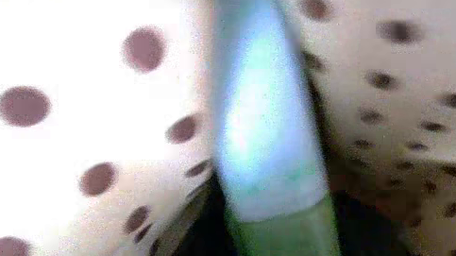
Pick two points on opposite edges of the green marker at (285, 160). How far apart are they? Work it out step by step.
Physical size ≈ 1.7 cm
Edges: (219, 174), (322, 153)
Apparent size = √((322 - 219)² + (174 - 153)²) = 105 px
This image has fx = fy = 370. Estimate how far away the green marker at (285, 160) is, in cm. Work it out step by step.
Depth = focal length × physical size / apparent size = 370 × 1.7 / 105 = 6.0 cm
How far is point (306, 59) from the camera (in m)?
0.06
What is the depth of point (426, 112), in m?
0.06
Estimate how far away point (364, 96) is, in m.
0.06
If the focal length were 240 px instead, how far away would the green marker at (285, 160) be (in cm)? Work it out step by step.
Depth = focal length × physical size / apparent size = 240 × 1.7 / 105 = 3.9 cm
